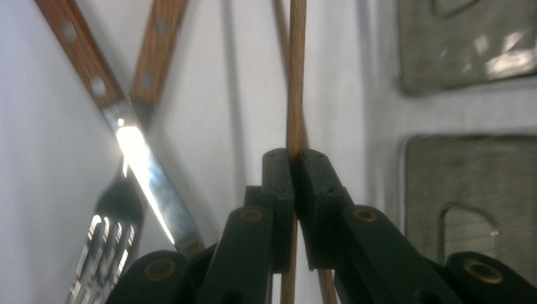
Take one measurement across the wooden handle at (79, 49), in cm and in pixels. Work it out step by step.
Physical size ≈ 1.3 cm
Endpoints: (68, 56), (93, 41)
Size in the image = √((93 − 68)² + (56 − 41)²) = 29 px
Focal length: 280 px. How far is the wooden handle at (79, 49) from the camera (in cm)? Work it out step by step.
Depth = focal length × physical size ÷ size in the image = 280 × 1.3 ÷ 29 = 12.6 cm
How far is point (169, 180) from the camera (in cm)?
13.7
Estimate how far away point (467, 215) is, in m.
0.126
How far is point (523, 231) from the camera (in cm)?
10.2
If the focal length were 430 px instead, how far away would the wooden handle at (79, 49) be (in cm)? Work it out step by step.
Depth = focal length × physical size ÷ size in the image = 430 × 1.3 ÷ 29 = 19.3 cm
